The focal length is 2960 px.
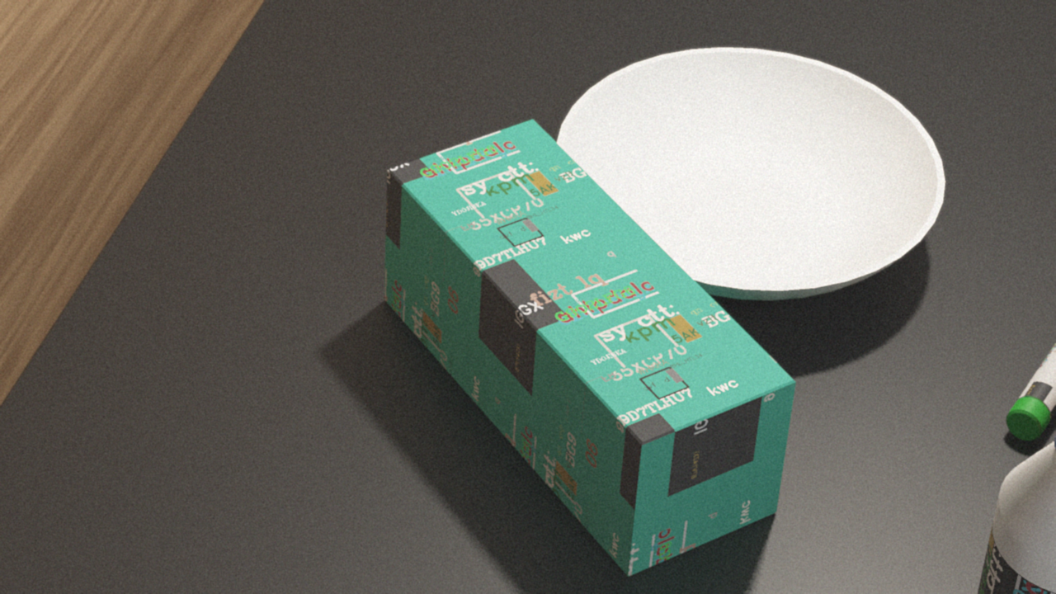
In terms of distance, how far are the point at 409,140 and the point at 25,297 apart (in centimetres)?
35.8

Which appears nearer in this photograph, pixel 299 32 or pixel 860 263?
pixel 860 263

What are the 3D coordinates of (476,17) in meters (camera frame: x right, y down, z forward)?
(-0.025, -0.135, 1.426)

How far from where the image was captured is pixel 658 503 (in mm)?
1132

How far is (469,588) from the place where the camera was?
1.142 m

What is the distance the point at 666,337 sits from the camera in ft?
3.769

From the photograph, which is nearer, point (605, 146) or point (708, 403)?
point (708, 403)

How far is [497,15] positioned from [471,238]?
26.6cm

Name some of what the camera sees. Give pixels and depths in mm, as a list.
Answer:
- bowl (760, 168): 1342 mm

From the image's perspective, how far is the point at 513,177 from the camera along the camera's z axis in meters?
1.219

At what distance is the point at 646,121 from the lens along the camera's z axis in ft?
4.407

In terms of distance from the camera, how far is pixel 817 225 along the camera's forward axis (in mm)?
1313

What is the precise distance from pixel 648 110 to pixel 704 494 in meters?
0.257

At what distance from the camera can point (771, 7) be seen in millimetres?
1446

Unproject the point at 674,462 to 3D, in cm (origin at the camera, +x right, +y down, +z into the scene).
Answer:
(5.5, 6.3, 112.1)

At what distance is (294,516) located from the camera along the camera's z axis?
3.827 ft

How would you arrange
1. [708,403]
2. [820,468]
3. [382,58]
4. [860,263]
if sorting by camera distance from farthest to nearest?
[382,58], [860,263], [820,468], [708,403]

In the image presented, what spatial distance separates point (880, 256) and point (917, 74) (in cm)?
16.2
